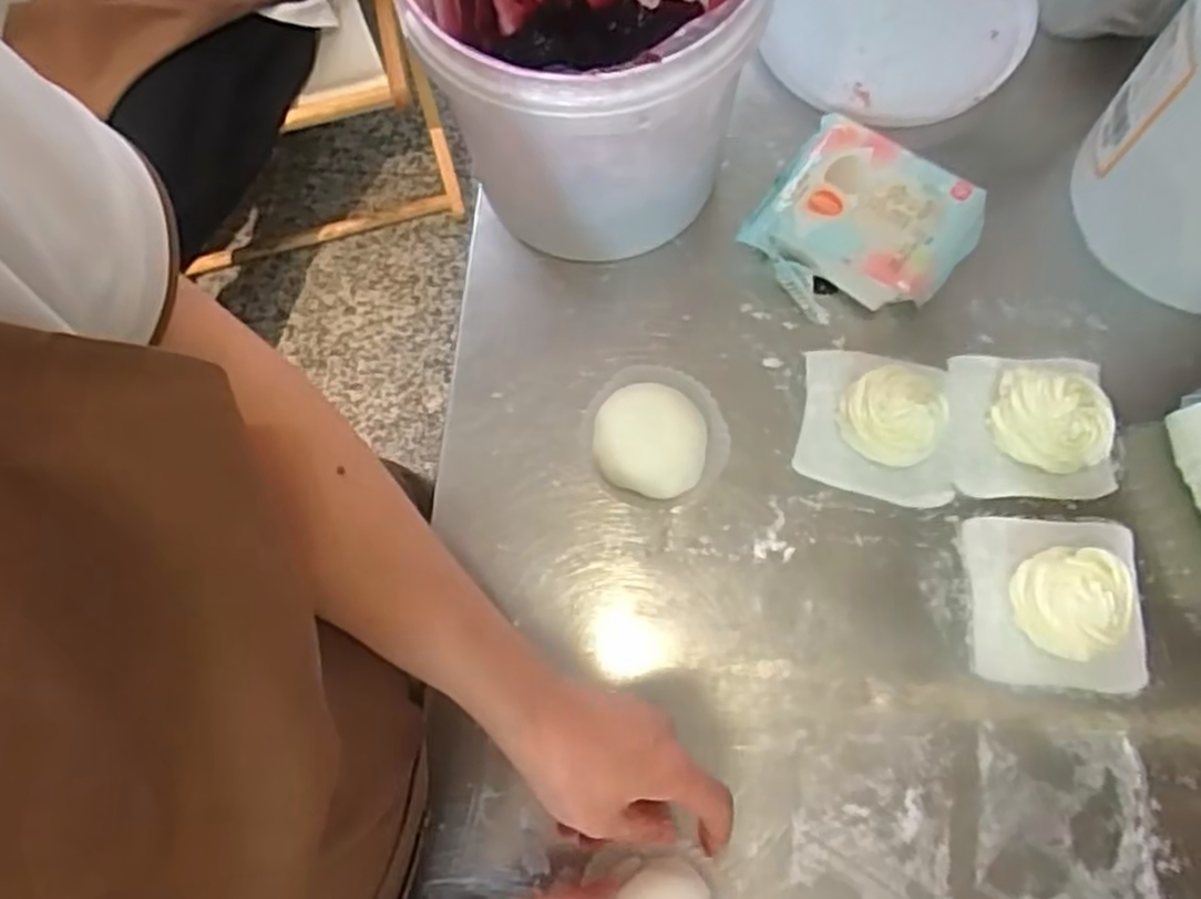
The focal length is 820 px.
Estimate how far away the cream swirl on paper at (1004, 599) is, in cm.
47.0
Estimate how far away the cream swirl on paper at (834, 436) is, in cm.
51.0
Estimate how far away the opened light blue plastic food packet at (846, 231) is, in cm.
55.3
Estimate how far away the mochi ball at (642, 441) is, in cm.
51.9
